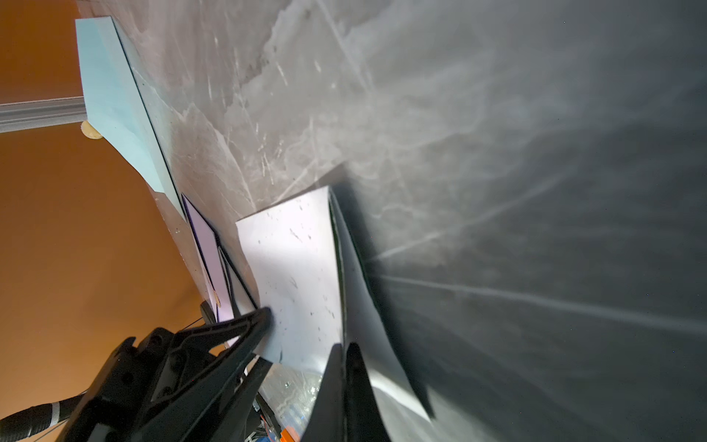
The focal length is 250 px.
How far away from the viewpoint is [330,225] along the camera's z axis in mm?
87

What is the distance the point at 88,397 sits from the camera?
0.140 m

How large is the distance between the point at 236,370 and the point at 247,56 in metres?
0.163

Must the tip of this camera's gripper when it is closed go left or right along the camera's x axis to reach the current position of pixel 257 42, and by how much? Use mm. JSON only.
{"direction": "left", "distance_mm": 30}

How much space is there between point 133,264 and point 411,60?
89.2 centimetres

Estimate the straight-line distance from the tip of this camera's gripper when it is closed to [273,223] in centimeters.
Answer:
6.7

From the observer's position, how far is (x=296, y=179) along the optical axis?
0.317ft

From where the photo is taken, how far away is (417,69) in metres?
0.048

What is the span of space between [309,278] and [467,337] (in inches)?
2.74

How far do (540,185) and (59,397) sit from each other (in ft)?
3.340

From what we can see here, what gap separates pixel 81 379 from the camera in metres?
0.628

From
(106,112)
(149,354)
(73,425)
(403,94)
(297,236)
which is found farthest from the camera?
(106,112)

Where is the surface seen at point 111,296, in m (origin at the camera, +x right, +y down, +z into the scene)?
(-0.628, 0.202, 0.660)

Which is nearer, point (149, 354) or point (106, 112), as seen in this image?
point (149, 354)

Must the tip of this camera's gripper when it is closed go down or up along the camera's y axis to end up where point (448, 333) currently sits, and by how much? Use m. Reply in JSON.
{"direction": "up", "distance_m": 0.021}

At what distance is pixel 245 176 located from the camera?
134mm

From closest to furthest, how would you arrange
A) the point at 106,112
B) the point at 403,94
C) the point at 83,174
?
the point at 403,94
the point at 106,112
the point at 83,174

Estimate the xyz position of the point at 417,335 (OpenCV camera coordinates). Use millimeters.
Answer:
(22, 35, 78)

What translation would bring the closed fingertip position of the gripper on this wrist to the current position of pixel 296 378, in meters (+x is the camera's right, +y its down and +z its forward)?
(-0.045, 0.087, 0.128)

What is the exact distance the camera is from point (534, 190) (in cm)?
4.2

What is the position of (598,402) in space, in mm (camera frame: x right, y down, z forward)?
(47, 33, 47)

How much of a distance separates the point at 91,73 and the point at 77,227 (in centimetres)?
51.5

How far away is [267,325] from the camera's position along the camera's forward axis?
0.166 meters

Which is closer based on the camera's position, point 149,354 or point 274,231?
point 274,231

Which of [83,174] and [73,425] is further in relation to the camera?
[83,174]

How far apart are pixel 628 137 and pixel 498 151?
0.015 meters

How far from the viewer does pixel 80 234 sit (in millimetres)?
636
